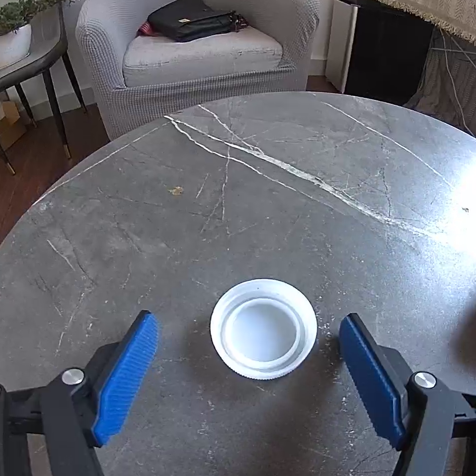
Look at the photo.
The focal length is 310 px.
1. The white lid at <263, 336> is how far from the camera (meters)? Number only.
0.118
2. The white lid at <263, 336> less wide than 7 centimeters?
Yes.
